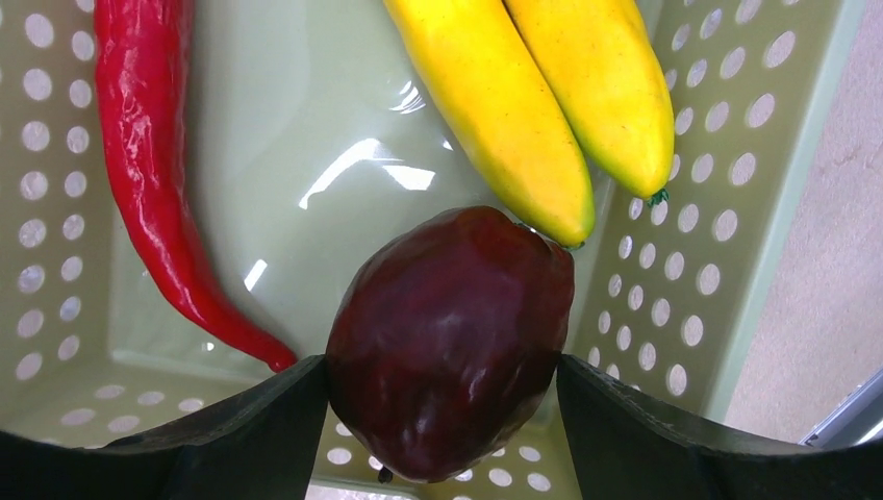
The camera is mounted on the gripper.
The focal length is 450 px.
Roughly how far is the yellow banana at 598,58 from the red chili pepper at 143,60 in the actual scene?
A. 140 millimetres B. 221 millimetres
A
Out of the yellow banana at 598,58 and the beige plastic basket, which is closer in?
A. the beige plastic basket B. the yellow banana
B
